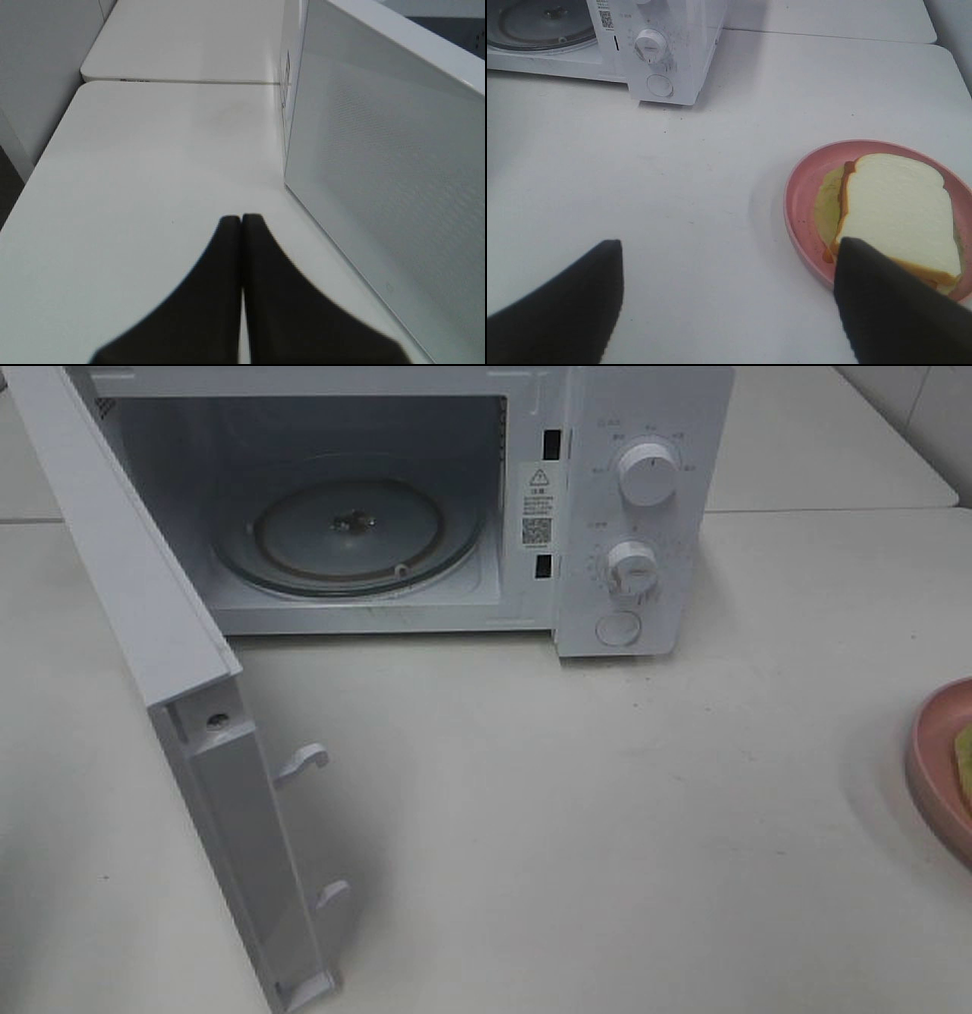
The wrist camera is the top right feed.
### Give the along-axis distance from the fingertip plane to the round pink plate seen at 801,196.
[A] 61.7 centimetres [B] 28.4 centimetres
B

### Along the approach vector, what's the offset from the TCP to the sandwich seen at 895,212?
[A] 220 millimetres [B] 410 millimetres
A

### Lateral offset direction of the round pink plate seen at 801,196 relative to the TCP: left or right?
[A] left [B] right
B

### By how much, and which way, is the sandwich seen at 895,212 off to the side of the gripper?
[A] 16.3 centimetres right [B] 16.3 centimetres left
A

